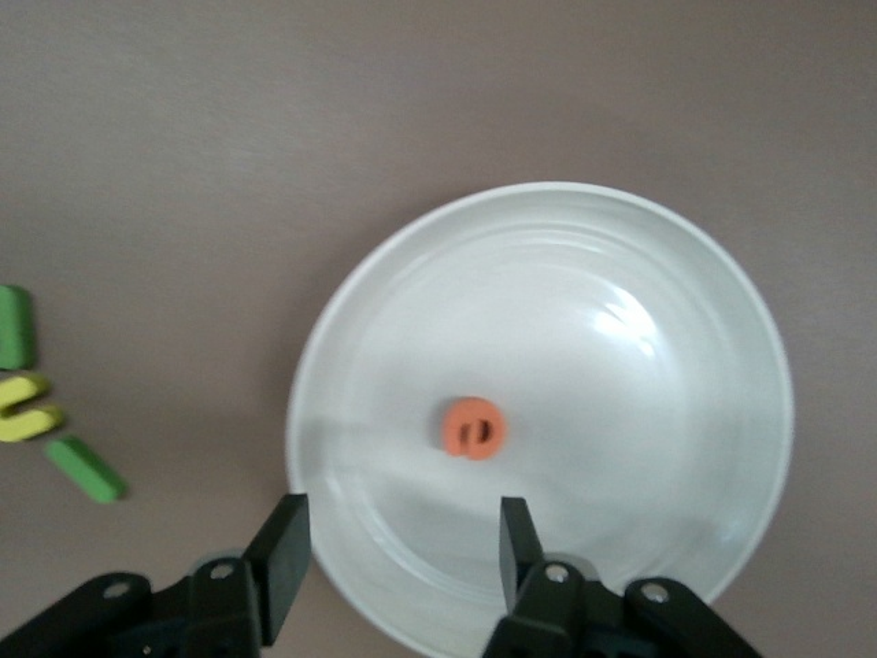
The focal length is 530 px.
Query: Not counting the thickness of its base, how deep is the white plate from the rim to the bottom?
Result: 20 millimetres.
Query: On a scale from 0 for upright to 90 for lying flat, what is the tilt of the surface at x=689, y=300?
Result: 60°.
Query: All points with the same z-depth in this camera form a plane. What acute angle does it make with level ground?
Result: 8°.
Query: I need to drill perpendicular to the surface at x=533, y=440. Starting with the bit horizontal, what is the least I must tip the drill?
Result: 89°.
